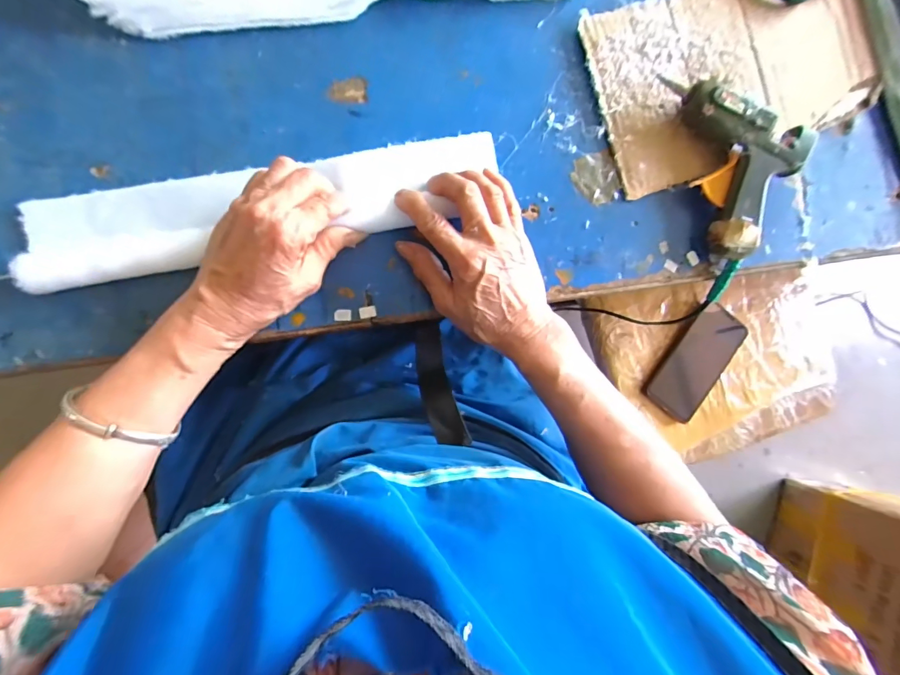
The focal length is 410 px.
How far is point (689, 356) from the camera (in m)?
0.580
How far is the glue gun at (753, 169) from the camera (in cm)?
33.9
